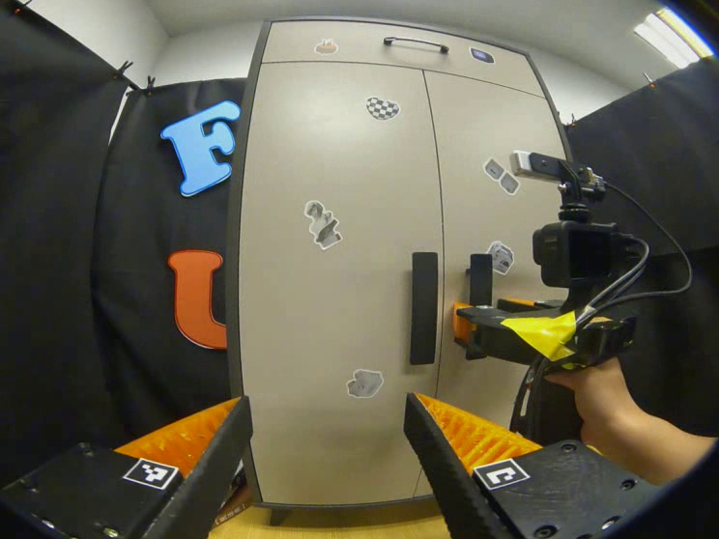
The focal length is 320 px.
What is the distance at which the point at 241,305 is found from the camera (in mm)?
339

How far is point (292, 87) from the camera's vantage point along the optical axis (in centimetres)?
35.4

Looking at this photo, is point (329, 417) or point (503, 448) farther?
point (329, 417)

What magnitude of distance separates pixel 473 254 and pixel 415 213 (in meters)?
0.090

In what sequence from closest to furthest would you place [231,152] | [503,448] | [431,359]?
[503,448] < [431,359] < [231,152]

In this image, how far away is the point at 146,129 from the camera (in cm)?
66.2

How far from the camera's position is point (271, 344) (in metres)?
0.346

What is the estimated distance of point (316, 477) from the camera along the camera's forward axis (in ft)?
1.178

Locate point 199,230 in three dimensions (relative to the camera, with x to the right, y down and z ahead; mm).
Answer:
(-404, -113, 703)

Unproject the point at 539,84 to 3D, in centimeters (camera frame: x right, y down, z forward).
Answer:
(35.3, -39.5, 41.4)

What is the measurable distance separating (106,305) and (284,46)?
79.1 centimetres

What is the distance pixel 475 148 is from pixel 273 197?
0.947 ft

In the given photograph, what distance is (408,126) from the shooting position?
375 mm

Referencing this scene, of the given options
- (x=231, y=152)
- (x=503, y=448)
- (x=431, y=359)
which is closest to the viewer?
(x=503, y=448)

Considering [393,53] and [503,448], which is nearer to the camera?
[503,448]

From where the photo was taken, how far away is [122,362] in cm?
62.3

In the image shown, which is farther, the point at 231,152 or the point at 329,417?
the point at 231,152

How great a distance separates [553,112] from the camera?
404mm

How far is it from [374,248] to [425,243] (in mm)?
65

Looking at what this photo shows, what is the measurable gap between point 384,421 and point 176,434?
1.098ft

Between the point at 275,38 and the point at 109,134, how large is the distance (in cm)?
59.1

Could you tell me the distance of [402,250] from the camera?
36.9cm

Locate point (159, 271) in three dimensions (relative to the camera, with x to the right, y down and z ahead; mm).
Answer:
(-512, 9, 677)
